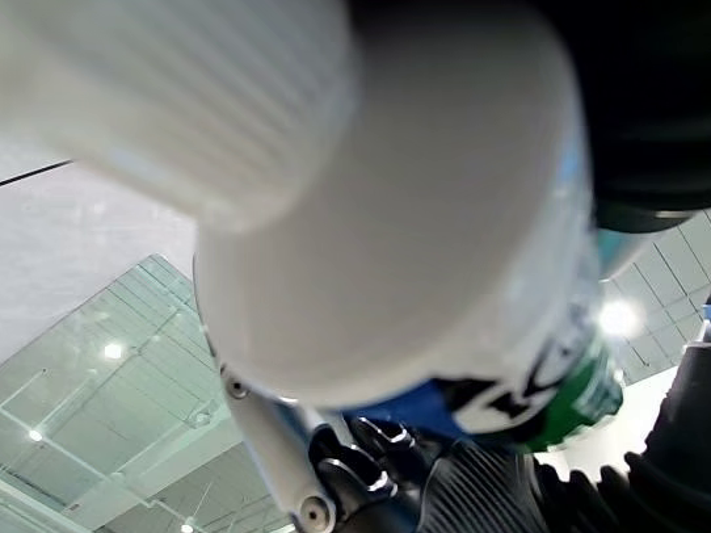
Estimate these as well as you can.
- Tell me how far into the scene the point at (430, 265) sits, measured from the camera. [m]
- Roughly 0.075 m.
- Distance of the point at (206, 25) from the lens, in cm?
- Its depth is about 7.8 cm.
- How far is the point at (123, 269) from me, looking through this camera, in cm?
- The point at (123, 269) sits about 60.0 cm away.
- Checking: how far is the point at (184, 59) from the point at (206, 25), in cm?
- Close to 0.7 cm.
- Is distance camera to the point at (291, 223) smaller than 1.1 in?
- no
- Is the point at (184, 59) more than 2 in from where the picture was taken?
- yes
